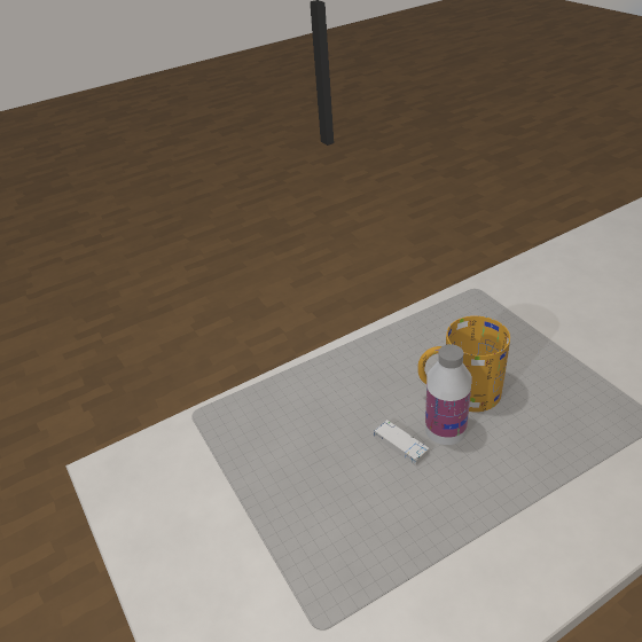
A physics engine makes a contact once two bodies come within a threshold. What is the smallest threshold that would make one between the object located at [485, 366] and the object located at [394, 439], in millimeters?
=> 74
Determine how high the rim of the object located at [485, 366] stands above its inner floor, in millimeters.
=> 103
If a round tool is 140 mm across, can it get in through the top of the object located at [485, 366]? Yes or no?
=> no
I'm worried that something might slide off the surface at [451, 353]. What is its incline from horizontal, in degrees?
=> 1
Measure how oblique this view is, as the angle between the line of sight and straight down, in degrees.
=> 51
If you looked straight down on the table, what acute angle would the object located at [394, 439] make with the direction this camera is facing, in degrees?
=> 40
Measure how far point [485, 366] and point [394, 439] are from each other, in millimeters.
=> 152
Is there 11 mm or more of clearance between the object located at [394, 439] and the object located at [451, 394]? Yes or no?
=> yes
